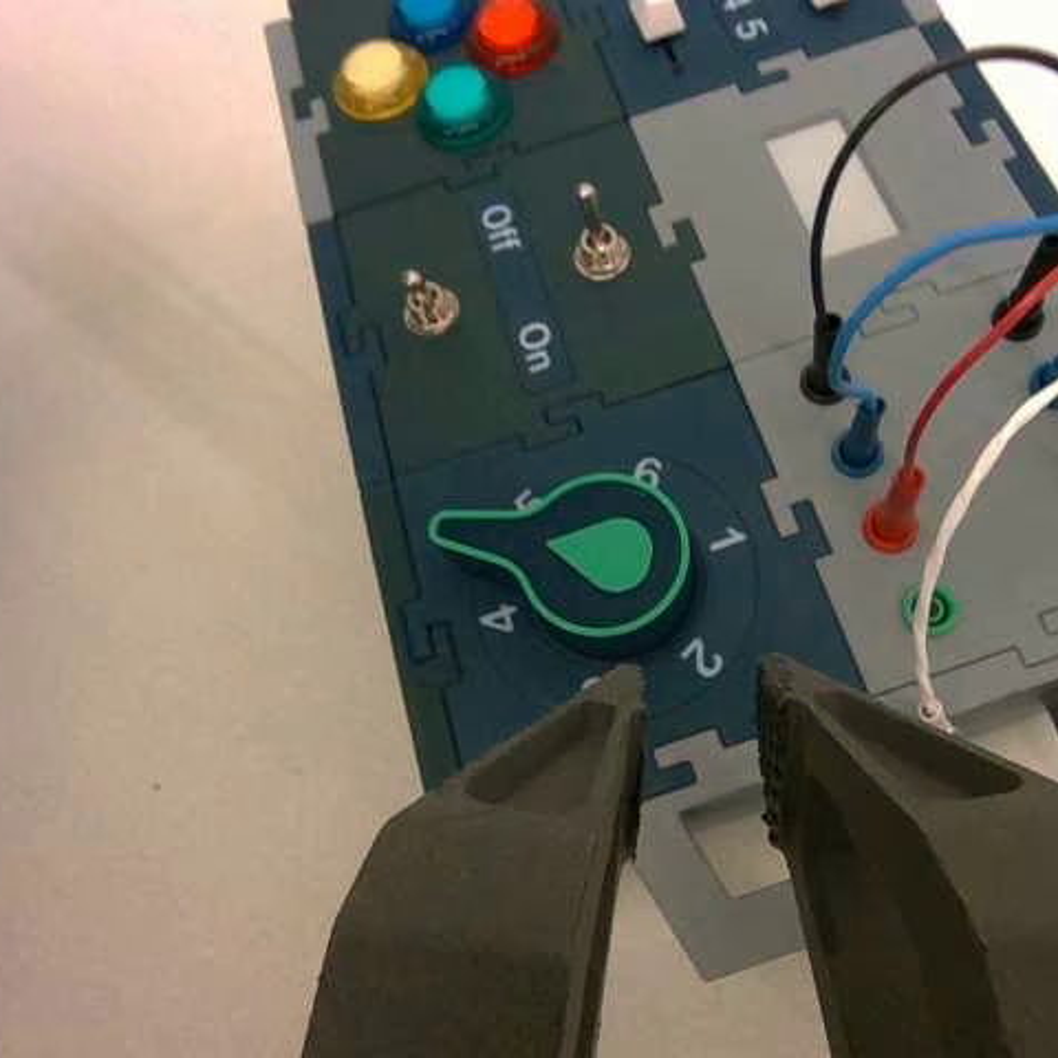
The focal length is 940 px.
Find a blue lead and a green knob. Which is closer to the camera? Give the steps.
Blue lead: at (1001, 232), depth ≈ 16.3 cm
Green knob: at (591, 558), depth ≈ 21.9 cm
Depths: 16.3 < 21.9
Closer to the camera: blue lead
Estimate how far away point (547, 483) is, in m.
0.250
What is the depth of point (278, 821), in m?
0.313
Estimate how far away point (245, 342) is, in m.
0.388
